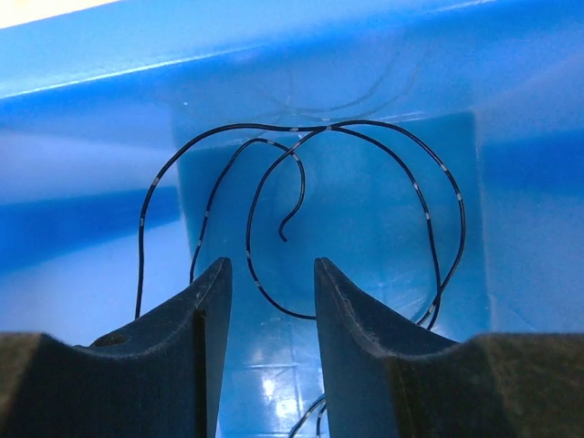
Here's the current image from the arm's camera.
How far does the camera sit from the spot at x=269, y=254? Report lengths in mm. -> 172 millimetres
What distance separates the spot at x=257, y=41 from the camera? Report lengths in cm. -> 6.1 centimetres
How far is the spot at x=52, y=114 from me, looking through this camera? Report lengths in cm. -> 8.2 centimetres
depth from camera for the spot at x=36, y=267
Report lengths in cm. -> 9.3 centimetres
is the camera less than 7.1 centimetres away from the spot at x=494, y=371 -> yes
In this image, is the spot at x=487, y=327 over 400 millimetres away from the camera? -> no
